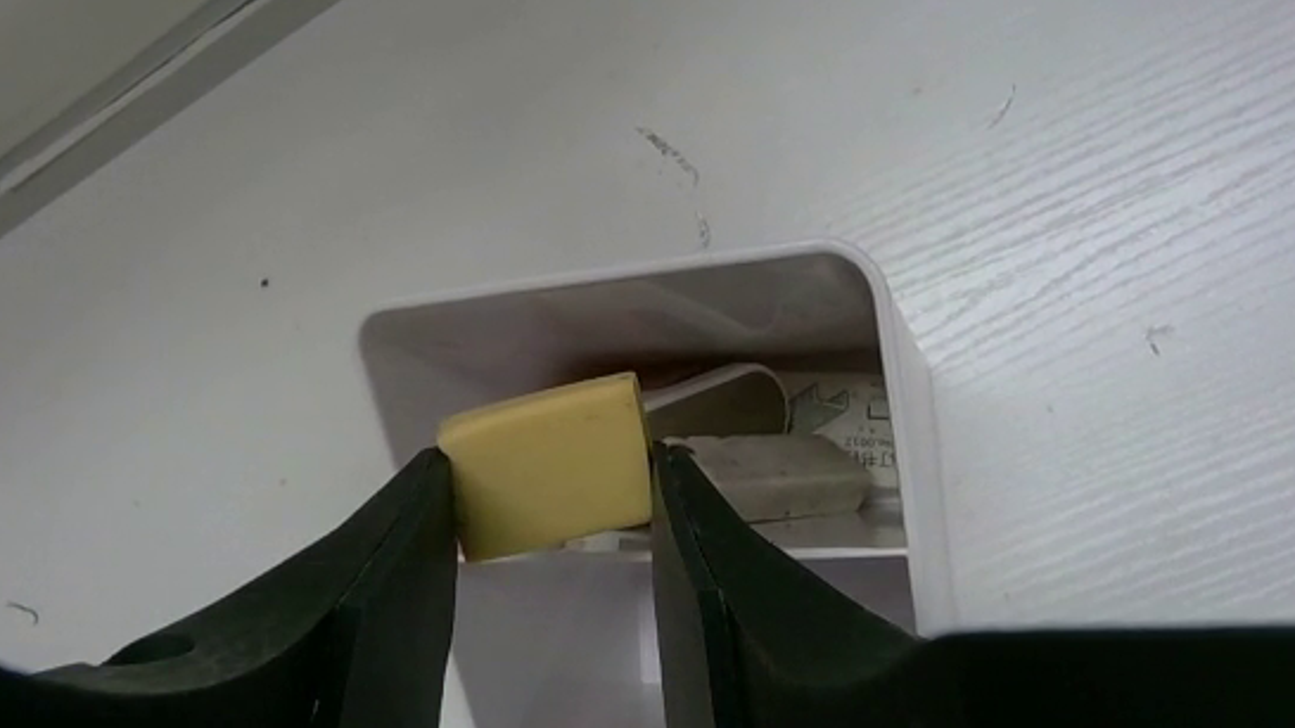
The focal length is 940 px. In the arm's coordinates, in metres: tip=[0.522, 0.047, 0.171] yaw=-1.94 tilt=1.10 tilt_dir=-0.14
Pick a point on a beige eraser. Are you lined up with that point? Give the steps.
Beige eraser: at (551, 463)
Going straight down, the gripper lands at: (557, 467)
Gap right in the image ≈ 0.002 m
Gap up in the image ≈ 0.000 m
Image right, in the arm's axes = (cos(yaw), sin(yaw)) = (cos(-1.94), sin(-1.94)) = (-0.361, -0.933)
Image up, in the arm's axes = (-sin(yaw), cos(yaw)) = (0.933, -0.361)
Move = gap right × image right + gap up × image up = 0.002 × (-0.361, -0.933) + 0.000 × (0.933, -0.361) = (-0.001, -0.002) m
New position = tip + move = (0.522, 0.047) + (-0.001, -0.002) = (0.521, 0.045) m
Distance to move = √((-0.001)² + (-0.002)²) = 0.002 m
Lined up (within 0.02 m)? 0.002 < 0.02, so yes
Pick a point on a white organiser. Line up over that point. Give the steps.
White organiser: at (556, 653)
Going straight down, the gripper lands at: (557, 467)
Gap right in the image ≈ -0.039 m
Gap up in the image ≈ -0.041 m
Image right, in the arm's axes = (cos(yaw), sin(yaw)) = (cos(-1.94), sin(-1.94)) = (-0.361, -0.933)
Image up, in the arm's axes = (-sin(yaw), cos(yaw)) = (0.933, -0.361)
Move = gap right × image right + gap up × image up = -0.039 × (-0.361, -0.933) + (-0.041) × (0.933, -0.361) = (-0.024, 0.051) m
New position = tip + move = (0.522, 0.047) + (-0.024, 0.051) = (0.498, 0.098) m
Distance to move = √((-0.024)² + 0.051²) = 0.056 m
Already lined up (within 0.02 m)? 0.056 ≥ 0.02, so no
